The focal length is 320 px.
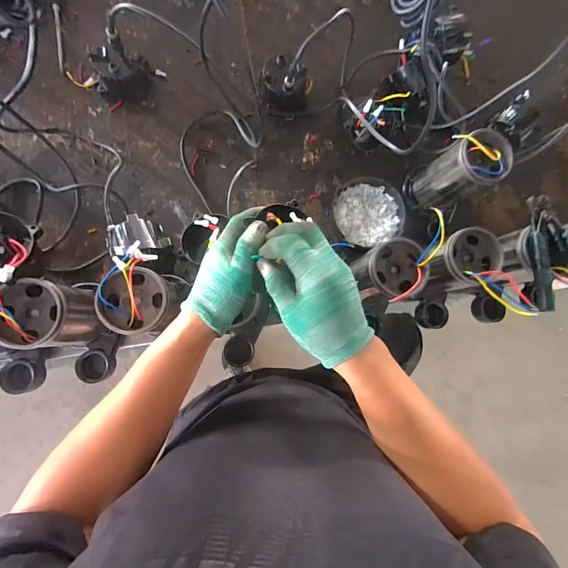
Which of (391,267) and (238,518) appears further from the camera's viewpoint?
(391,267)

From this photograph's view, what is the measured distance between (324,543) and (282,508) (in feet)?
0.131

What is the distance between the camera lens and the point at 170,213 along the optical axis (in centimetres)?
62.0

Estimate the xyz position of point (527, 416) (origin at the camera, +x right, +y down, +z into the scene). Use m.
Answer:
(1.133, 0.614, 1.471)

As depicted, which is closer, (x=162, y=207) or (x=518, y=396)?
(x=162, y=207)

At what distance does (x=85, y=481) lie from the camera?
0.952 feet

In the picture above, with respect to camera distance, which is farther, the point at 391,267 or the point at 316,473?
the point at 391,267

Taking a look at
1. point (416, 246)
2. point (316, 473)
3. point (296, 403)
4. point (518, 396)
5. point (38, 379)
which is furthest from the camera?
point (518, 396)

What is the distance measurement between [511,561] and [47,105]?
919 millimetres

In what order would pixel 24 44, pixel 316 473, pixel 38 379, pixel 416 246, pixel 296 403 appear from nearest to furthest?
pixel 316 473
pixel 296 403
pixel 416 246
pixel 38 379
pixel 24 44

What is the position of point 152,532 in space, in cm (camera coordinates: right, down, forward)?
(-8.7, 16.4, 20.9)

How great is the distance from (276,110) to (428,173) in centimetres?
32.9

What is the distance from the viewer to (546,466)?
1.513 meters

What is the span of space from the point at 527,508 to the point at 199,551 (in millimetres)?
1996

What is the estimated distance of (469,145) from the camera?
0.517 meters

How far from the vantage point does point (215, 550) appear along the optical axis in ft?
0.644

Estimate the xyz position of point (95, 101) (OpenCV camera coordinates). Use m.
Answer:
(-0.372, -0.359, 0.622)

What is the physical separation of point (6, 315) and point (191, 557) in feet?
1.251

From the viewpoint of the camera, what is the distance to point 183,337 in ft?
1.075

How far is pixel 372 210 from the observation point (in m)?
0.645

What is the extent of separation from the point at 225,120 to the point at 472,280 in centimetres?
54.8

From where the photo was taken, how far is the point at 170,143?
63.2 centimetres

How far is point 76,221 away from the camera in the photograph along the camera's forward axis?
1.903 feet
